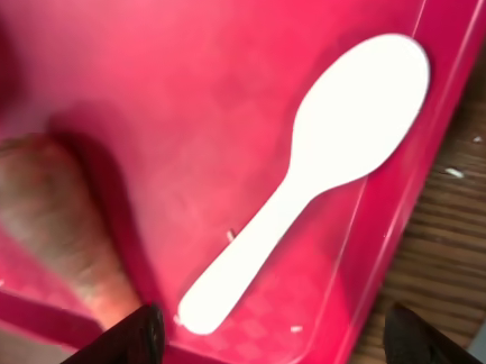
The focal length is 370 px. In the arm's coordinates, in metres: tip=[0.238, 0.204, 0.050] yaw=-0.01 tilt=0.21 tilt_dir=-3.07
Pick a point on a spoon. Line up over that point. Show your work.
Spoon: at (310, 176)
Spot straight below the gripper: (303, 215)
Offset right in the picture ≈ 0.003 m
Offset up in the picture ≈ 0.020 m
Picture right, in the arm's axes = (cos(yaw), sin(yaw)) = (cos(-0.01), sin(-0.01)) = (1.000, -0.010)
Picture up, in the arm's axes = (-sin(yaw), cos(yaw)) = (0.010, 1.000)
Move = offset right * picture right + offset up * picture up = 0.003 * (1.000, -0.010) + 0.020 * (0.010, 1.000) = (0.003, 0.020) m
Target = tip + move = (0.238, 0.204) + (0.003, 0.020) = (0.241, 0.224) m
Distance to move = sqrt(0.003^2 + 0.020^2) = 0.02022 m
Lined up to begin with (within 0.02 m)? 0.02022 >= 0.02, so no
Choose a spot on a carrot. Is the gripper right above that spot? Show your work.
Carrot: at (53, 221)
Spot straight below the gripper: (303, 215)
Offset right in the picture ≈ -0.095 m
Offset up in the picture ≈ -0.002 m
Picture right, in the arm's axes = (cos(yaw), sin(yaw)) = (cos(-0.01), sin(-0.01)) = (1.000, -0.010)
Picture up, in the arm's axes = (-sin(yaw), cos(yaw)) = (0.010, 1.000)
Move = offset right * picture right + offset up * picture up = -0.095 * (1.000, -0.010) + (-0.002) * (0.010, 1.000) = (-0.095, -0.001) m
Target = tip + move = (0.238, 0.204) + (-0.095, -0.001) = (0.143, 0.203) m
Distance to move = sqrt((-0.095)^2 + (-0.001)^2) = 0.095 m
Lined up (within 0.02 m)? 0.095 >= 0.02, so no
